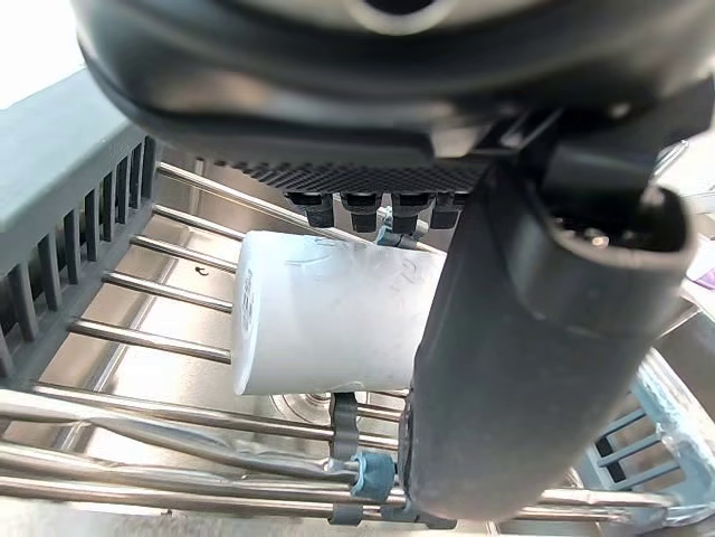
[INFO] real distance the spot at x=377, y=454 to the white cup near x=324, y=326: 50 mm
